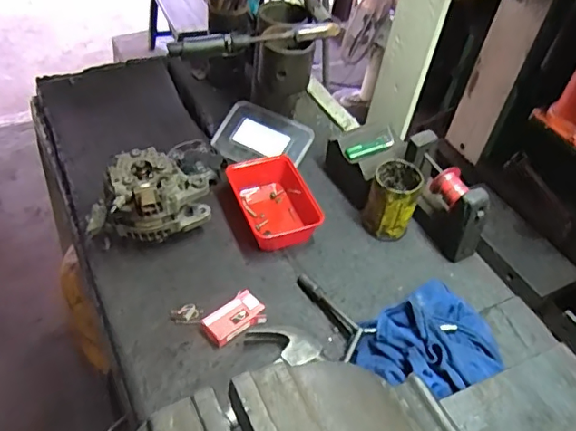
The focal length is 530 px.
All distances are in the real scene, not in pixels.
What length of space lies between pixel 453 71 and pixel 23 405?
210.4cm

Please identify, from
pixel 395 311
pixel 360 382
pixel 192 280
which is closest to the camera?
pixel 360 382

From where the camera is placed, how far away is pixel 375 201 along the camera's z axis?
0.846 metres

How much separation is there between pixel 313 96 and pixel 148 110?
13.61 inches

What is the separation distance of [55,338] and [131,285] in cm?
97.4

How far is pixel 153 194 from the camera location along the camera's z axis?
2.402 ft

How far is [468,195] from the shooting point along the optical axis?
77.2 cm

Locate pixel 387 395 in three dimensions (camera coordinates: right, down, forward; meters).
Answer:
(0.085, 0.153, 0.452)

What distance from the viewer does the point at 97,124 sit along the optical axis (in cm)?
103.8

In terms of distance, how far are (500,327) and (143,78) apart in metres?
0.844

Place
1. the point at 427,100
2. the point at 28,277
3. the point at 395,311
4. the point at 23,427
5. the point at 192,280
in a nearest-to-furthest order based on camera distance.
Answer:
the point at 395,311 < the point at 192,280 < the point at 23,427 < the point at 28,277 < the point at 427,100

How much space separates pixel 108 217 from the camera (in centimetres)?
75.0

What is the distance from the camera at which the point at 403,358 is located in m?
0.646

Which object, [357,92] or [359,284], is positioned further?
[357,92]

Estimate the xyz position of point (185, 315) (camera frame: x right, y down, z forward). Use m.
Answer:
(-0.146, 0.142, 0.750)

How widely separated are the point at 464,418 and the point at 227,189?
544 millimetres

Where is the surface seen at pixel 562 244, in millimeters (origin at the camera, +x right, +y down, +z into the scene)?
(699, 73, 1361)

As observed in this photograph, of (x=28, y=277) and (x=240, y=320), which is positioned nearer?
(x=240, y=320)

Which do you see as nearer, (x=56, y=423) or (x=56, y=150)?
(x=56, y=150)

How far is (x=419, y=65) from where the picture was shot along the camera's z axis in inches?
43.56

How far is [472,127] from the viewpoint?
1.400 meters

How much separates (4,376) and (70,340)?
192 mm

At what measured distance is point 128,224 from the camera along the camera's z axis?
76.1 cm
